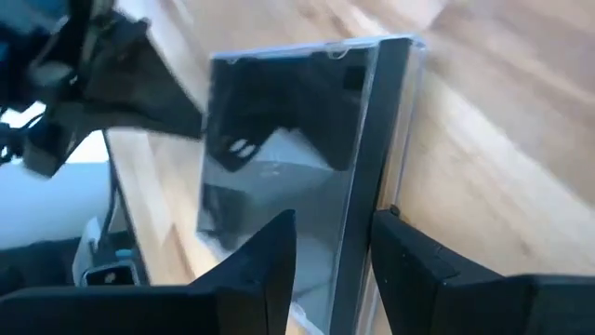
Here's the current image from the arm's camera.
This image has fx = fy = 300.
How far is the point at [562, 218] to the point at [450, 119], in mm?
Looks like 46 mm.
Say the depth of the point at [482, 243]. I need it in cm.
10 cm, roughly.
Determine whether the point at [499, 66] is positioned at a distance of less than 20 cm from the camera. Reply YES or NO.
YES
